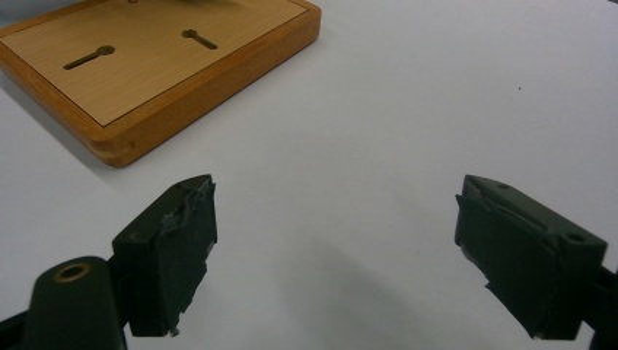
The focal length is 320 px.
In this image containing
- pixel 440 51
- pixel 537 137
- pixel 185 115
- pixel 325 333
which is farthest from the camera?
pixel 440 51

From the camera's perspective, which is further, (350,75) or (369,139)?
(350,75)

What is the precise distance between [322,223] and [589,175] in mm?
160

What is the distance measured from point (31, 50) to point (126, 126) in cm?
8.5

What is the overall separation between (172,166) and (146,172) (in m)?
0.013

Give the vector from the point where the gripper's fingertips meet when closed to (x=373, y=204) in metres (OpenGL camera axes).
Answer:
(0.024, -0.006, -0.044)

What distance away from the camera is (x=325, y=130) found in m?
0.183

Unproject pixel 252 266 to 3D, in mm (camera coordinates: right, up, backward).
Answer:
(-23, -38, -134)

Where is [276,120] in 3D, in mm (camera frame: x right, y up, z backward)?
(-18, 32, -184)

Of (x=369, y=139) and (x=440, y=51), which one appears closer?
(x=369, y=139)

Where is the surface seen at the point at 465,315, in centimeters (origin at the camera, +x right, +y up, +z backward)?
(6.5, -5.7, -12.9)

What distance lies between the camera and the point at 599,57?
0.259 meters

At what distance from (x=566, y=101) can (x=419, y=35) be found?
0.375 feet

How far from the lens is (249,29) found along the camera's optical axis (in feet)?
0.651

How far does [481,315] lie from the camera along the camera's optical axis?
129 millimetres

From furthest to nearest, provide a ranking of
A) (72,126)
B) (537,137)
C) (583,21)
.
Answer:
1. (583,21)
2. (537,137)
3. (72,126)

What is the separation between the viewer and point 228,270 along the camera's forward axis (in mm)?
132

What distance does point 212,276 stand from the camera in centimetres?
13.0

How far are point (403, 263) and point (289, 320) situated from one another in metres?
0.055

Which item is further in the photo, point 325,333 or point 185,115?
point 185,115

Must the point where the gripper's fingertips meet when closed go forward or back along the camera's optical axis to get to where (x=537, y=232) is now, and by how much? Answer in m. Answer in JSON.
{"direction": "back", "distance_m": 0.046}

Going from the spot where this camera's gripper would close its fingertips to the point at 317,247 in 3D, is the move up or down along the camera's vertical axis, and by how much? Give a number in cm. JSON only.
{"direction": "down", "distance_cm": 2.4}

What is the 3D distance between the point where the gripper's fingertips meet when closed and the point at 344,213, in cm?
4.2

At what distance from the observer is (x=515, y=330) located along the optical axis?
12.7 centimetres

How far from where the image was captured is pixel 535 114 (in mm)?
207

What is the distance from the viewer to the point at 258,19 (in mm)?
206

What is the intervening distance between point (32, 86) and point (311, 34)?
16.4cm
